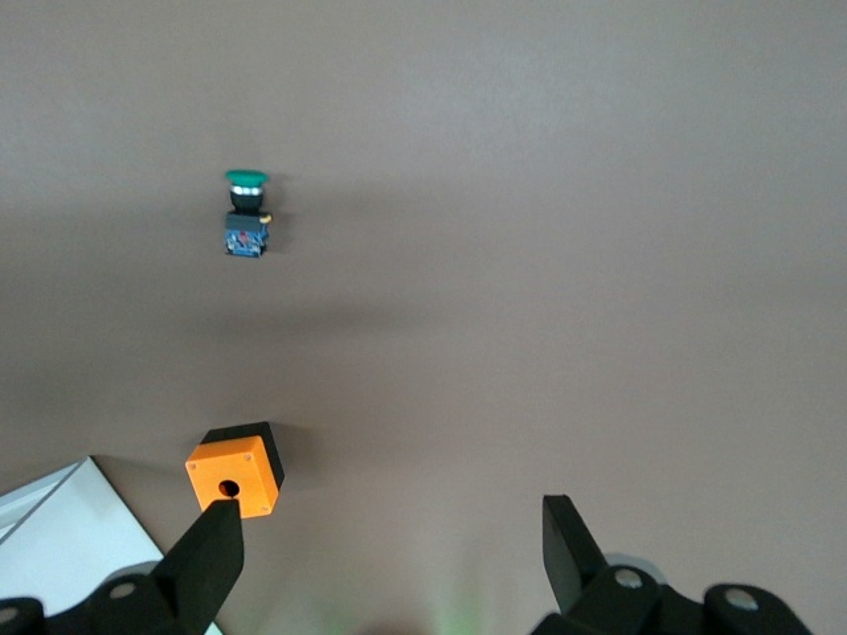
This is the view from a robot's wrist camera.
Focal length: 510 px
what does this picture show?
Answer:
a plain greyish-beige surface with a small green-topped push button, an orange and black block with a hole in it, part of a white boxy object at the lower left, and two black gripper fingers at the bottom.
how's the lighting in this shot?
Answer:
it's soft and a bit dim, with faint shadows across the surface.
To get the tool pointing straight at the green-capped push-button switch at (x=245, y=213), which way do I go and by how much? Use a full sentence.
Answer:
Centering the claw on the green-capped push-button switch at (x=245, y=213) means moving it 15.8 cm left and 12.2 cm up.
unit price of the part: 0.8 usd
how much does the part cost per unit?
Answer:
0.8 usd
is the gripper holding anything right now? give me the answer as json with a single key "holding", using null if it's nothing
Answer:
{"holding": null}
